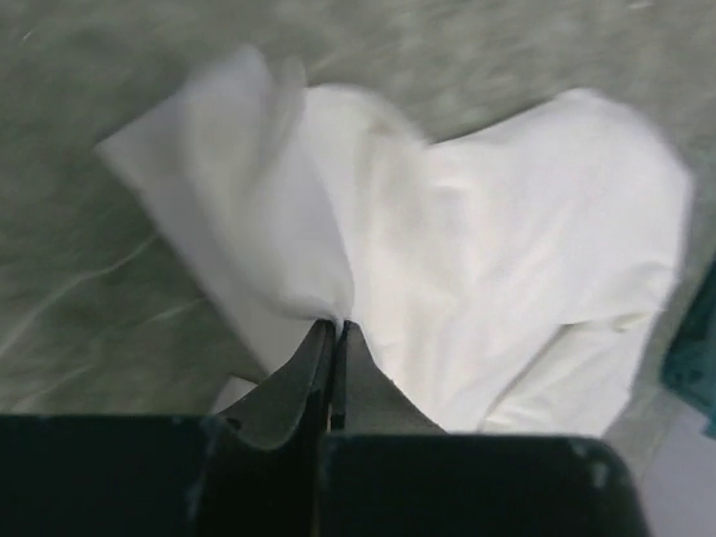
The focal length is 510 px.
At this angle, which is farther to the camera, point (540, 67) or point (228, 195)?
point (540, 67)

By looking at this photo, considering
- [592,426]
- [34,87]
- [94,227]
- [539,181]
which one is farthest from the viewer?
[592,426]

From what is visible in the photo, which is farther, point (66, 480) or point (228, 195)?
point (228, 195)

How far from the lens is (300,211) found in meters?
0.21

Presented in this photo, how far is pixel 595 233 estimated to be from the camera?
1.211ft

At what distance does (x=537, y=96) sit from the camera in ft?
0.96

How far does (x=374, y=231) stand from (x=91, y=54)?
13.5cm

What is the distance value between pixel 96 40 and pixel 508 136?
0.700 ft

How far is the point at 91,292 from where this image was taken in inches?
7.26

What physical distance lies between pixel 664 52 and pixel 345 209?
0.955 feet

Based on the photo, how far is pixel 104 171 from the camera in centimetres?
17.3

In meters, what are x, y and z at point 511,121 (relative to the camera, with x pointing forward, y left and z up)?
(0.288, -0.087, 0.084)

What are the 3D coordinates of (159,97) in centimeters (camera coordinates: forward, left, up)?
(17.5, 6.9, 5.9)

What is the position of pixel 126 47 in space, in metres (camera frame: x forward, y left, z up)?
(0.164, 0.075, 0.072)

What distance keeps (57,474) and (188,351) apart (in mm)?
195

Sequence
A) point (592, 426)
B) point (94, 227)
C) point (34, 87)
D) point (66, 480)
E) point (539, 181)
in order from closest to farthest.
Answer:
1. point (66, 480)
2. point (34, 87)
3. point (94, 227)
4. point (539, 181)
5. point (592, 426)

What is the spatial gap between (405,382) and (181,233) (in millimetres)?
154

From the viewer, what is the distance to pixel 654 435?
711 millimetres

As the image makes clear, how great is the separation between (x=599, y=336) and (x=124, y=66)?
40.4 centimetres

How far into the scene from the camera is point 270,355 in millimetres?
237

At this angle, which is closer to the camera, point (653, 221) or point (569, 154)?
point (569, 154)

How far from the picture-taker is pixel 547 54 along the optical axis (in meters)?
0.29

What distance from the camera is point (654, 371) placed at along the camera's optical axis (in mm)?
606
